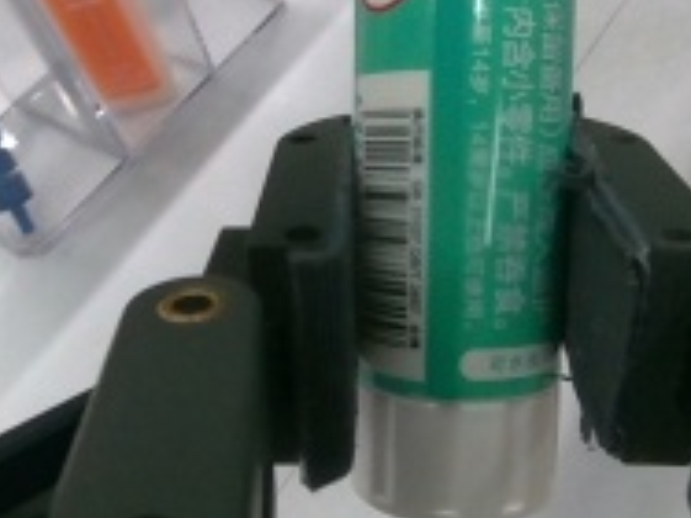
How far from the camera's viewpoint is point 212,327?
0.254 feet

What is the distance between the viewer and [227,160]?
246 millimetres

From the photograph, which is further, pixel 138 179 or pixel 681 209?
pixel 138 179

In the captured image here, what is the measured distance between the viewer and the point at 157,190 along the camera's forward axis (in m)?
0.245

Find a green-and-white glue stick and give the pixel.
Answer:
(463, 135)

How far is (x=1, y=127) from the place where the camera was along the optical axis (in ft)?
0.707

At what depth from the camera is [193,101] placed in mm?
265

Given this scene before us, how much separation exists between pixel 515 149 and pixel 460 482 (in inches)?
1.64

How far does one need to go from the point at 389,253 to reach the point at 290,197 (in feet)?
0.048

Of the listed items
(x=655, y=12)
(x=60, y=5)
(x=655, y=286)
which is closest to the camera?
(x=655, y=286)

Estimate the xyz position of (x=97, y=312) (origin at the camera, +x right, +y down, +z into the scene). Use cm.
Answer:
(-6.7, 1.5, 22.3)

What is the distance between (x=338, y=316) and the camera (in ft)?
0.276

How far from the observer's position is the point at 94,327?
220 mm

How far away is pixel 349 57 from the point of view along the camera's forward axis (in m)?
0.262

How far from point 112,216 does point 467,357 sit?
16.9cm

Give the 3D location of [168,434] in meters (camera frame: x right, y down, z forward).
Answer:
(-0.014, 0.014, 0.064)

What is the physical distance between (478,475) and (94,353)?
0.142 meters
